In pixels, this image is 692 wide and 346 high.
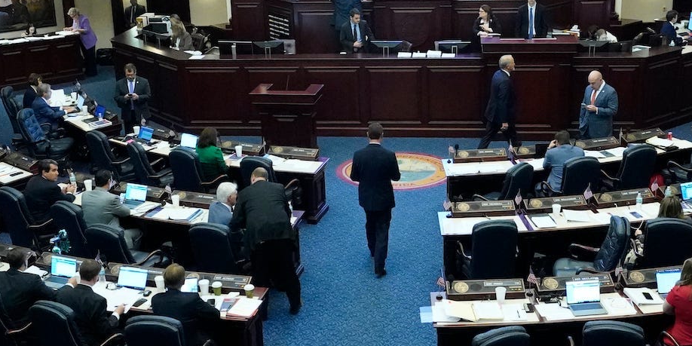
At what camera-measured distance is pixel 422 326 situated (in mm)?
9115

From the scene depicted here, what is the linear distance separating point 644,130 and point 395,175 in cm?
682

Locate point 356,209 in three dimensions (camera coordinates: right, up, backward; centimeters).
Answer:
(14, -49, -1214)

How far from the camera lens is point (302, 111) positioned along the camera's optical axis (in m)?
13.9

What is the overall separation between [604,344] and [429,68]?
8792 millimetres

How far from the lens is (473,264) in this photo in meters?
8.78

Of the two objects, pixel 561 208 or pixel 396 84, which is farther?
pixel 396 84

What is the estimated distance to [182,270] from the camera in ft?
24.1

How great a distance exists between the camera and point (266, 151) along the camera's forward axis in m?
12.1

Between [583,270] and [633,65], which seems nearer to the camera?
[583,270]

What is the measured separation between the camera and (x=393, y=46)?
15088 millimetres

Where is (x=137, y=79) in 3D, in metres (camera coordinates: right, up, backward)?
(-3.57, 1.61, -14.92)

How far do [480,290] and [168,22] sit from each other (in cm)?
1203

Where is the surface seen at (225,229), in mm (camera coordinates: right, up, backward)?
(-1232, -572, -9000)

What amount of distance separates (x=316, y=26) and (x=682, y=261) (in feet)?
33.1

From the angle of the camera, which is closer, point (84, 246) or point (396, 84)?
point (84, 246)

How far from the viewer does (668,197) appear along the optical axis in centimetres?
885

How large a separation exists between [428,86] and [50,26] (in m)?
11.1

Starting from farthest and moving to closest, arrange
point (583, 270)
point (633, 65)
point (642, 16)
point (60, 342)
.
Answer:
point (642, 16) > point (633, 65) > point (583, 270) > point (60, 342)

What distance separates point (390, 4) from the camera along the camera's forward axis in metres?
16.5

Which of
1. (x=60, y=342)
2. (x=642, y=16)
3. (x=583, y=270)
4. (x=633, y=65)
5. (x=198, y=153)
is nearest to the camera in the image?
(x=60, y=342)

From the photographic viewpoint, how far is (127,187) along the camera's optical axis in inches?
407

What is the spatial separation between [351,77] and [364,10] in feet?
6.85
